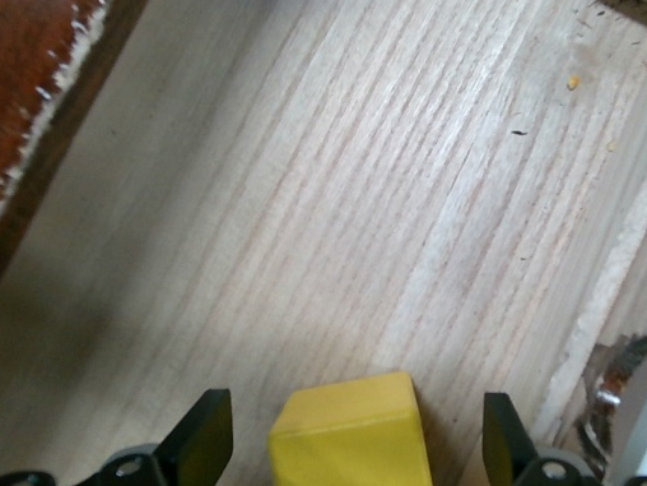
[INFO] the small bright yellow cube near (353, 458) z-depth (cm): 16
